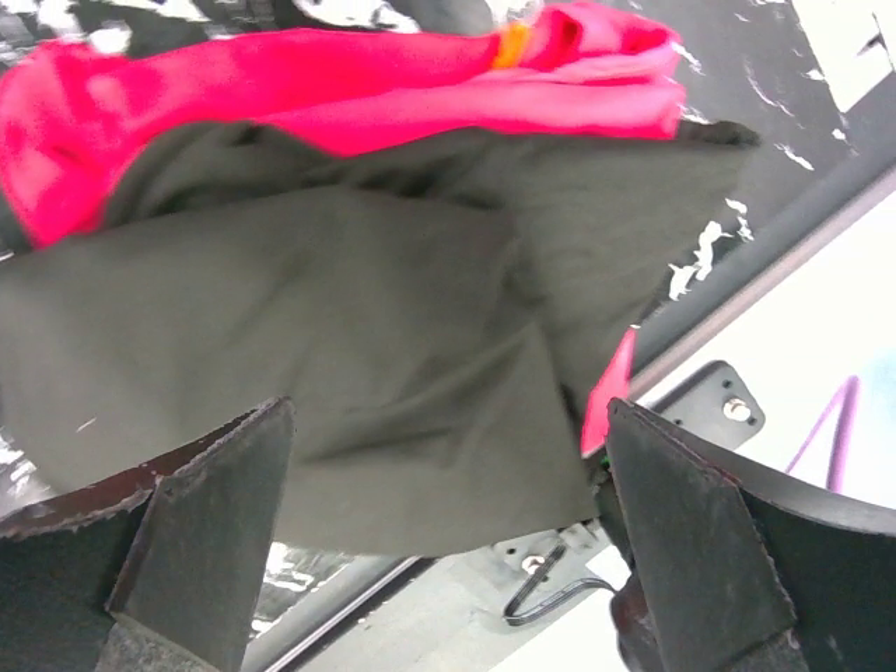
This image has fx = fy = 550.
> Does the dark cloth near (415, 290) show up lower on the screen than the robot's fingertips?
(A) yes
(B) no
(B)
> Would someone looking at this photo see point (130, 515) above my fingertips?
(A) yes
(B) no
(B)
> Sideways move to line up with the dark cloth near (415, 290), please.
1.1 cm to the left
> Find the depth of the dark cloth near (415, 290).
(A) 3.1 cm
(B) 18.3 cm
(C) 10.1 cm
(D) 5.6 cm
(B)
